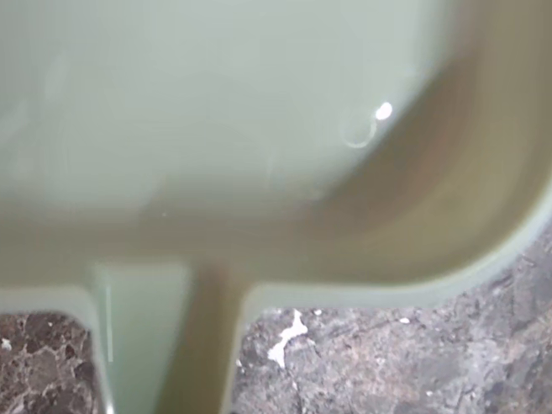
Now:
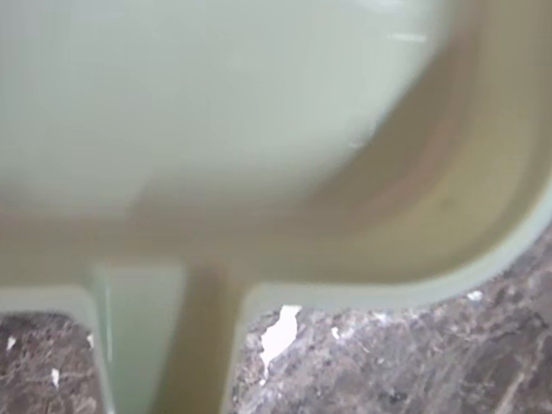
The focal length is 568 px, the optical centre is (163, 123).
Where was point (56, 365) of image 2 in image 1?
out of view
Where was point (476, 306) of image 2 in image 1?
out of view
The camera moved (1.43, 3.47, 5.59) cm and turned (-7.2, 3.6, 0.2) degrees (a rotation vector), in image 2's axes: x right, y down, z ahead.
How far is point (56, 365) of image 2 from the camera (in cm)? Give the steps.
Match in image 1: out of view, so can't triangulate
Depth ≈ 16.6 cm
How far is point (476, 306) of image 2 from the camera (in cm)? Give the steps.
Match in image 1: out of view, so can't triangulate
Depth ≈ 15.7 cm
